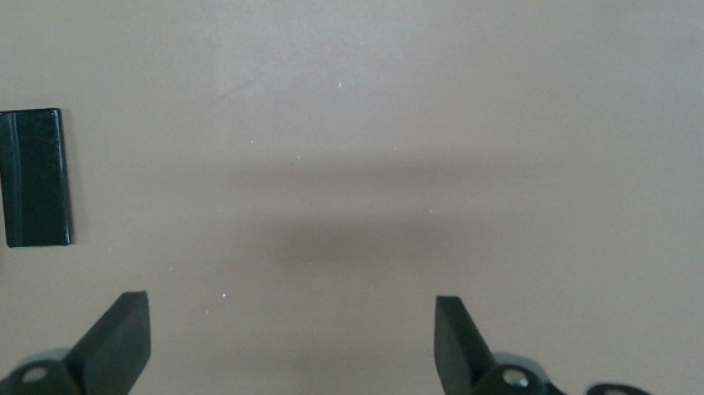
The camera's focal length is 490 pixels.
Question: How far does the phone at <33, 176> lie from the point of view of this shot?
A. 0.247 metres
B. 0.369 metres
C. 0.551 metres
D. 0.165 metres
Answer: C

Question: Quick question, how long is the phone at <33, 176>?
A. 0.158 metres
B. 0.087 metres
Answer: A

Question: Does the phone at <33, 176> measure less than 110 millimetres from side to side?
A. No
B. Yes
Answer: B

